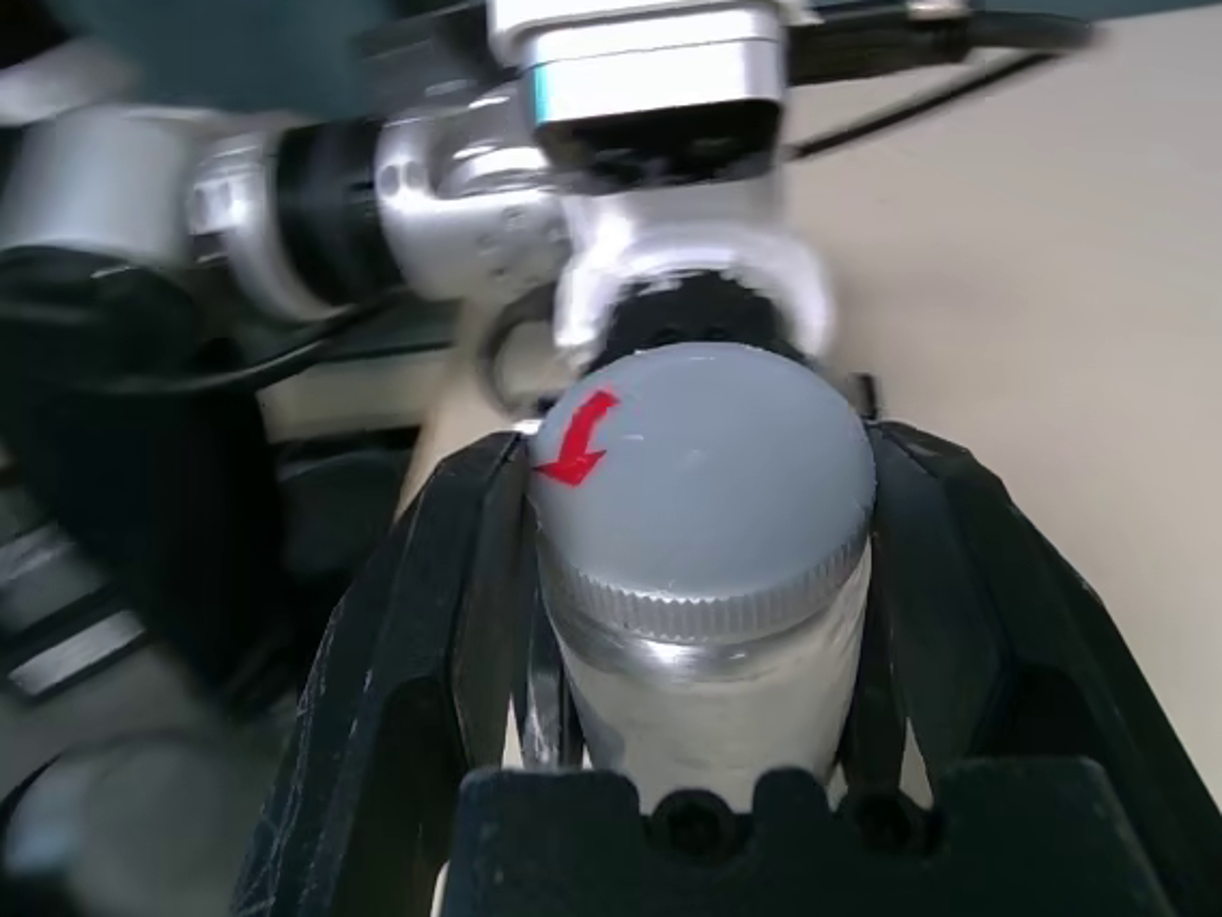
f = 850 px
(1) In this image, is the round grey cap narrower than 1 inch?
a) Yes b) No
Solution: b
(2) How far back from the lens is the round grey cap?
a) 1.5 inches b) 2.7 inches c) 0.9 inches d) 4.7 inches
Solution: d
